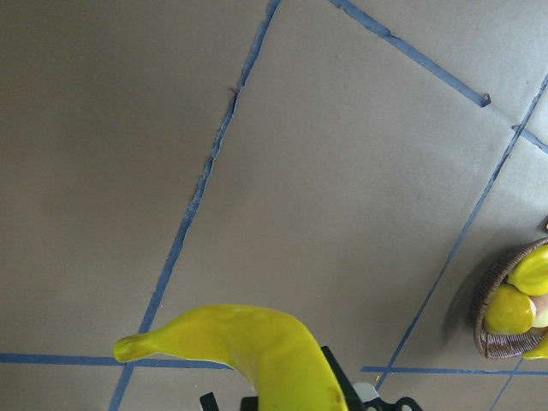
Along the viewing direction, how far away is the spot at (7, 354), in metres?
Approximately 0.343 metres
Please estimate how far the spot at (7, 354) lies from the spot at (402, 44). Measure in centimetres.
Approximately 46.8 centimetres
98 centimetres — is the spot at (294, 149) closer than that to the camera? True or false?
True
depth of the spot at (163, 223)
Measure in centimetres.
Approximately 36.2 centimetres
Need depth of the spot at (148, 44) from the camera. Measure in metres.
Approximately 0.302 metres
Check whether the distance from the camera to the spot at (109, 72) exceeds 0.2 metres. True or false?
True
